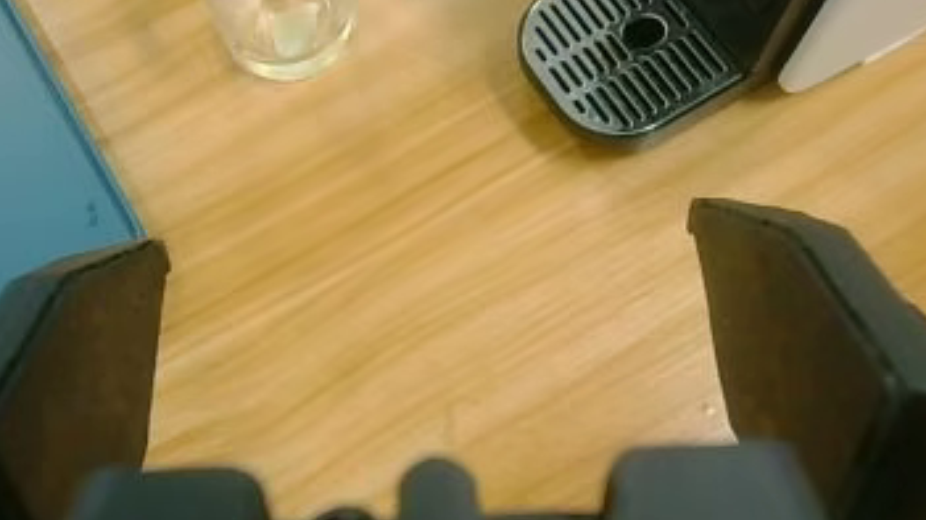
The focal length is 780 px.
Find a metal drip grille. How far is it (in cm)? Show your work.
Position in the image: (608, 46)
Edge pixels: (562, 107), (676, 5)
Apparent size = √((676 - 562)² + (107 - 5)²) = 153 px
Real size ≈ 7.0 cm
Depth = focal length × real size / apparent size = 780 × 7.0 / 153 = 35.7 cm
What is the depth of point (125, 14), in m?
0.393
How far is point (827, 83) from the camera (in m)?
0.357
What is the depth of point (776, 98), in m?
0.356
